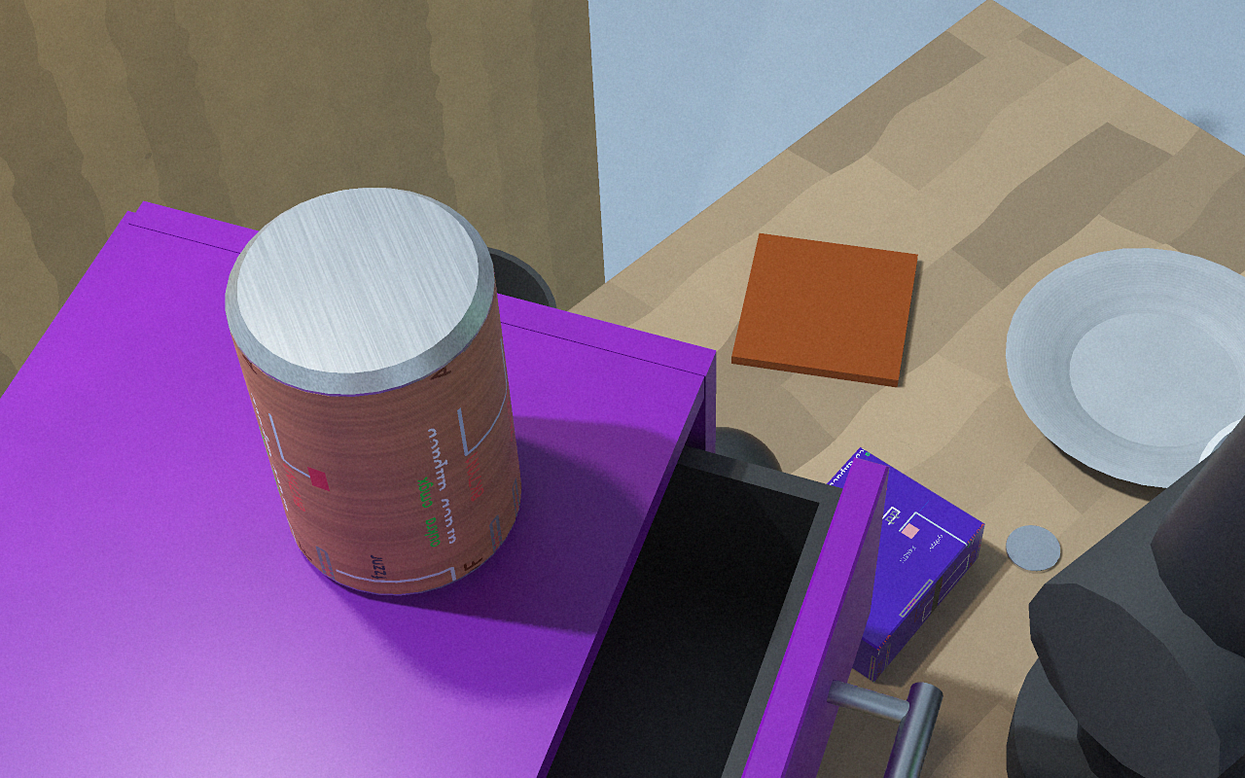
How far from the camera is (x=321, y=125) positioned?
1318 mm

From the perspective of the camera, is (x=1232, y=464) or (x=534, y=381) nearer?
(x=1232, y=464)

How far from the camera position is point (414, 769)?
1.869ft

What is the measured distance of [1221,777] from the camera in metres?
0.743

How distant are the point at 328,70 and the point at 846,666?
0.730 m

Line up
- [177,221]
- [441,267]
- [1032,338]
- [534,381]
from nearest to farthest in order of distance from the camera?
[441,267] < [534,381] < [177,221] < [1032,338]

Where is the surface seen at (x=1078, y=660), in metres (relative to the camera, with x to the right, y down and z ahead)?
(0.163, 0.097, 0.704)

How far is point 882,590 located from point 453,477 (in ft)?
1.046

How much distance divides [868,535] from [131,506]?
9.28 inches

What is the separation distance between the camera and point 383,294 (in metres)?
0.534

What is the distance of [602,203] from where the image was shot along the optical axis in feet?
6.774

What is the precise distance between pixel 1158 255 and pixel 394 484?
52.6 centimetres

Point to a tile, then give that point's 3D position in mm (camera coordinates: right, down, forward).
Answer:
[826,309], at (99, -38, 957)

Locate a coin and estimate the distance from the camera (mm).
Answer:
[1033, 548], 875 mm

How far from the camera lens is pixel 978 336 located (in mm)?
951

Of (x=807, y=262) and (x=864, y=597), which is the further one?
(x=807, y=262)

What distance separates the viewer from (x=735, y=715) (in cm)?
69.5

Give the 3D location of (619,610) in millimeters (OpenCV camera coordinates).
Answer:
(-1, 81, 723)

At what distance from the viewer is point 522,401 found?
2.128 feet
